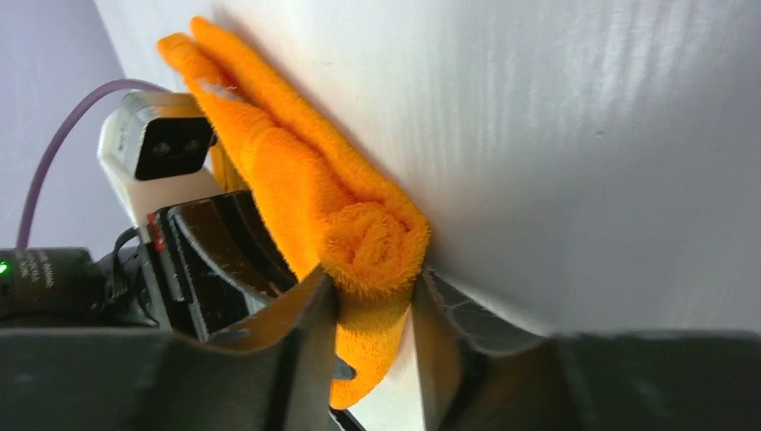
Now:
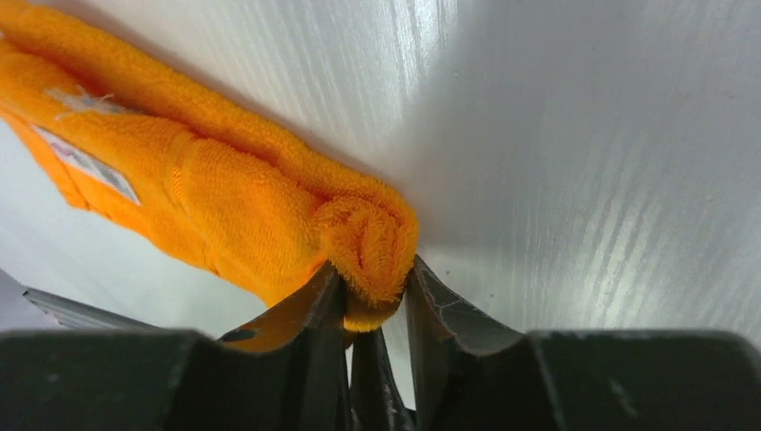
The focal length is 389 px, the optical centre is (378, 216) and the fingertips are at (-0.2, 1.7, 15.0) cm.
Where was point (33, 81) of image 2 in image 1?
[192, 71]
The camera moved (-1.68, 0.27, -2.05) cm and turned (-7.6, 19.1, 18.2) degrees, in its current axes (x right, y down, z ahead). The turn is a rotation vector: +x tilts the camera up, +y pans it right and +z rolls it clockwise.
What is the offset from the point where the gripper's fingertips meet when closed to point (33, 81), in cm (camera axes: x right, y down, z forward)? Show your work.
Match in image 1: (192, 71)
Lens distortion: small
Corrected for the turn = (192, 71) rotated by (7.6, -19.1, -18.2) degrees = (-91, 71)
Disparity in x = -91 − 33 = -124 px
Pixels from centre = -91 − 378 = -469 px
Depth = (focal length × move right − pixels from centre × move ahead) / disparity = (389 × (-1.68) − (-469) × (-2.05)) / (-124) = (-653.52 − 961.45) / (-124) = -1614.97 / (-124) = 13.0 cm
Right of the camera = (x − centre x) × depth / focal length = (33 − 378) × 13.0 / 389 = -11.5 cm
Down from the camera = (y − centre y) × depth / focal length = (81 − 216) × 13.0 / 389 = -4.5 cm
From the fingertips = (right, down, depth) − fingertips = (-11.5, -4.5, 13.0) − (-0.2, 1.7, 15.0) = (-11.3, -6.2, -2.0) cm
Would the fingertips close on that exact spot? no
